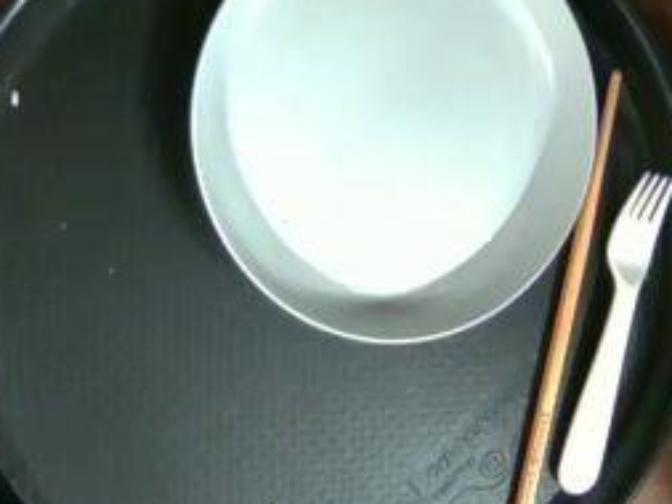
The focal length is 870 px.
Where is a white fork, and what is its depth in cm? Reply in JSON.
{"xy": [636, 226], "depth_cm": 42.1}
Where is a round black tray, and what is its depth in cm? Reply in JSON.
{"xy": [229, 473], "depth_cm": 37.0}
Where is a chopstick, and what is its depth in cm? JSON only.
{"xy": [537, 446], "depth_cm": 41.3}
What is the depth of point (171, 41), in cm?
34.9
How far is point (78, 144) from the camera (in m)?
0.340
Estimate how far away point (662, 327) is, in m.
0.434
